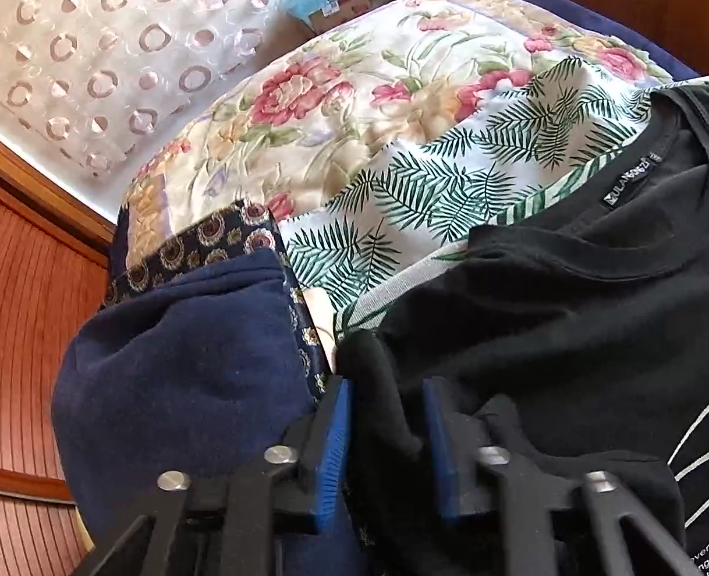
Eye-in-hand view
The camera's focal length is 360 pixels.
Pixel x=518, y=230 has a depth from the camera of 15.3 centimetres.
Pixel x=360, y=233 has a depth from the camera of 52.5 centimetres.
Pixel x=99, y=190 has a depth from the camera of 152.4 centimetres.
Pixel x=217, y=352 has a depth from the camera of 10.6 centimetres.
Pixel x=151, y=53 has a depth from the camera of 112.8 centimetres.
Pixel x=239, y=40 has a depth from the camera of 125.9 centimetres.
